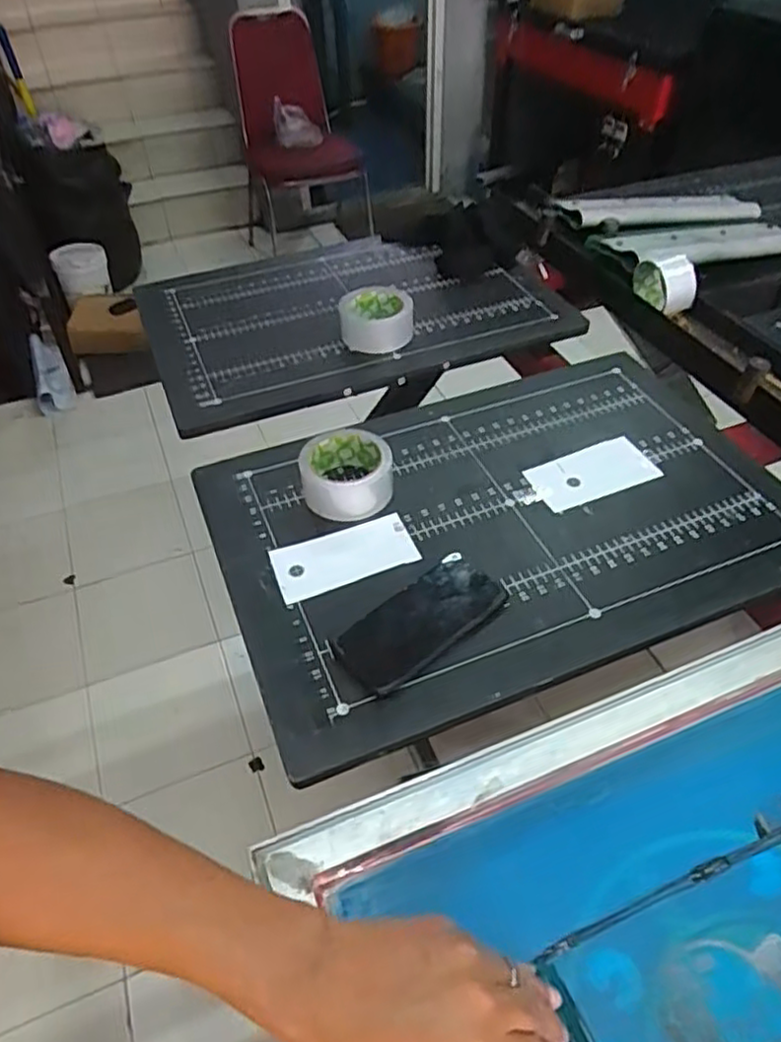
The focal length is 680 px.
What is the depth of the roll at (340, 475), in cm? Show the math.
Endpoints: (299, 475), (393, 475)
True size ≈ 10.2 cm
Size in the image = 393 − 299 = 94 px
Depth = focal length × true size ÷ size in the image = 680 × 10.2 ÷ 94 = 73.8 cm
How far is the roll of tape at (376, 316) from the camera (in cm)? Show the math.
Endpoints: (339, 321), (413, 321)
True size ≈ 10.5 cm
Size in the image = 413 − 339 = 74 px
Depth = focal length × true size ÷ size in the image = 680 × 10.5 ÷ 74 = 96.5 cm
